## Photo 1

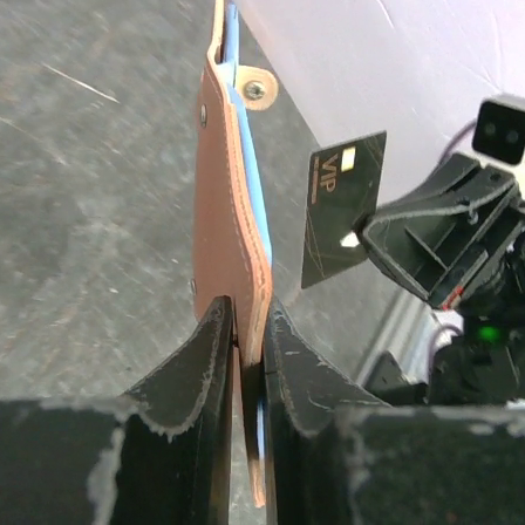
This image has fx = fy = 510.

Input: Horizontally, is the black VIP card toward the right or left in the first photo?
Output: right
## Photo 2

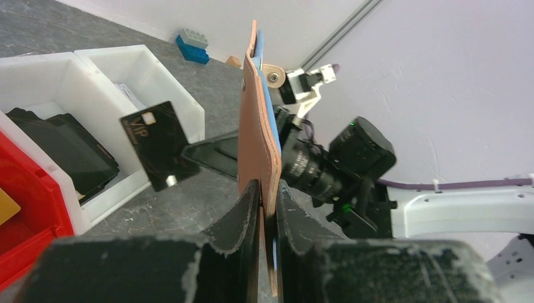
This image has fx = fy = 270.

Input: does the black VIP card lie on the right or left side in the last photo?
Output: left
